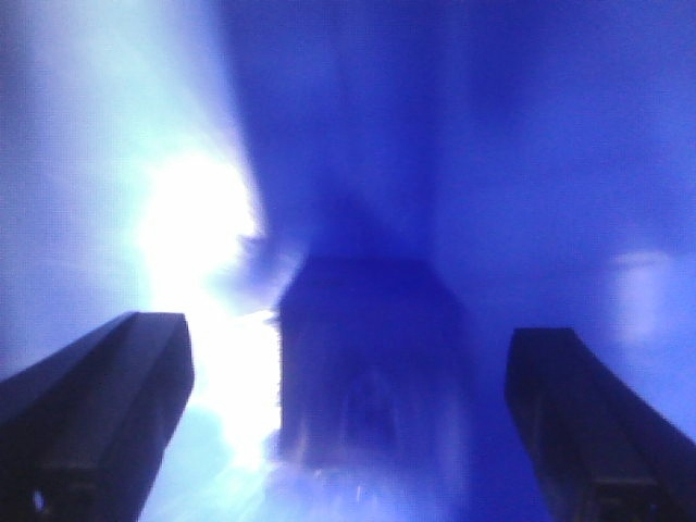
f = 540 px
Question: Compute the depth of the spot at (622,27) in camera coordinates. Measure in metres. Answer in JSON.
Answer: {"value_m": 0.16}

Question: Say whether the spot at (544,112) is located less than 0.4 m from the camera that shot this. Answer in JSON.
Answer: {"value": true}

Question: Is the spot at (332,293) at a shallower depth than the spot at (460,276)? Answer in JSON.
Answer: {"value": true}

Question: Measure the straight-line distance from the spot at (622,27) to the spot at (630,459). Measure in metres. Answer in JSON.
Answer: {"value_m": 0.14}

